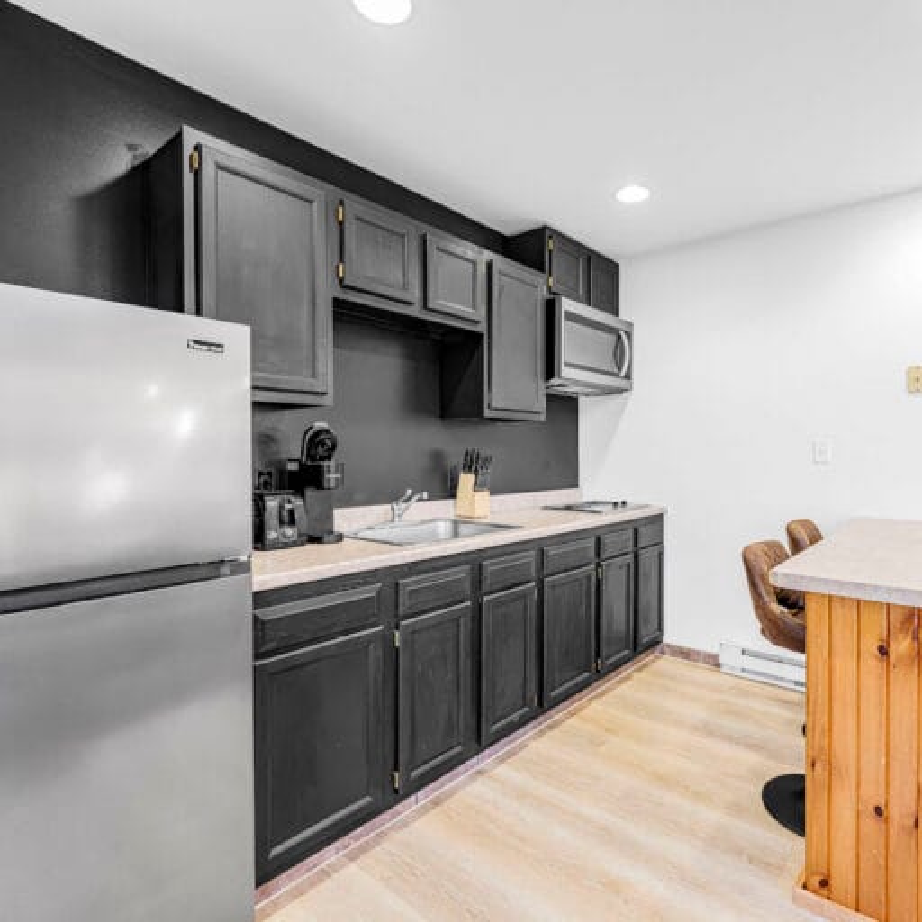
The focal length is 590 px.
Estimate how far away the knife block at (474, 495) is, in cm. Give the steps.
Opposite edges: (472, 473), (472, 519)
Actual size ≈ 23.4 cm
Size in pixels = 519 − 473 = 46 px
Depth = focal length × actual size ÷ size in pixels = 590 × 23.4 ÷ 46 = 300.1 cm
